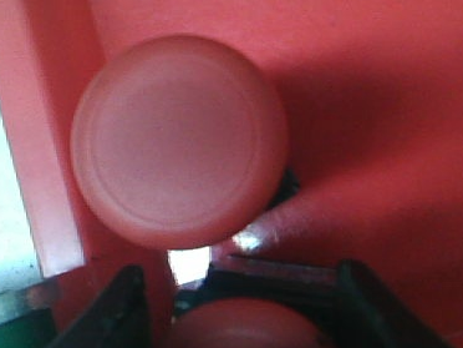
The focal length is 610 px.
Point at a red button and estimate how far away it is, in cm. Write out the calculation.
Pixel: (181, 129)
Endpoints: (72, 141), (286, 141)
Apparent size = 286 - 72 = 214 px
Actual size ~ 3.8 cm
Depth = focal length * actual size / apparent size = 610 * 3.8 / 214 = 10.8 cm
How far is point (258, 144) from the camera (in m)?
0.105
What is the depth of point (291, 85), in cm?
18.3
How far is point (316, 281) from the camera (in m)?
0.123
